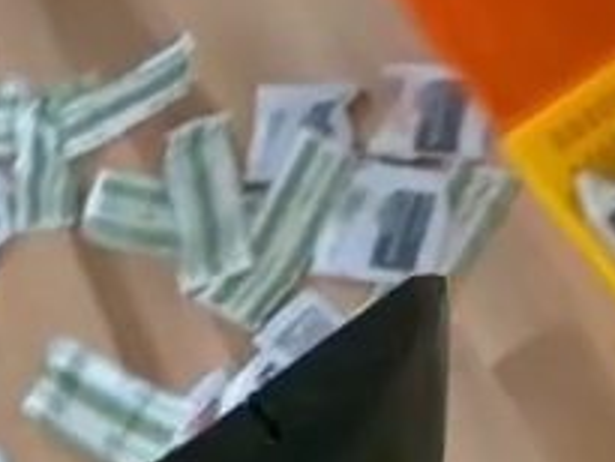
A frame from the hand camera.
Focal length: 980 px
**Question:** Tell me the distance from the viewpoint to the surface at <154, 328>. [mm] Return JSON.
**Answer:** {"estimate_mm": 449}

**Question:** Compute the norm of the vector from the surface at <394, 400> to the surface at <598, 349>. [mm] Return JSON.
**Answer:** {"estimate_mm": 306}

**Question:** How far into the scene is the surface at <448, 232>, counting from the camera? [mm] Return JSON.
**Answer:** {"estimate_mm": 406}

**Question:** The surface at <394, 400> is how far from the camera? [mm] Return JSON.
**Answer:** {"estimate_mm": 80}

**Question:** How far off is the surface at <154, 328> from the surface at <580, 448>? [mm] Return JSON.
**Answer:** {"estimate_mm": 193}

**Question:** Taking depth into account, what's the distance between the surface at <211, 70> and the surface at <448, 232>? [mm] Return JSON.
**Answer:** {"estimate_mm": 156}

**Question:** i need the depth for the surface at <598, 349>
[mm] Return JSON.
**Answer:** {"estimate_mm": 366}

**Question:** what is distance of the surface at <607, 418> to the camera
[mm] Return JSON.
**Answer:** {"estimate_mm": 356}

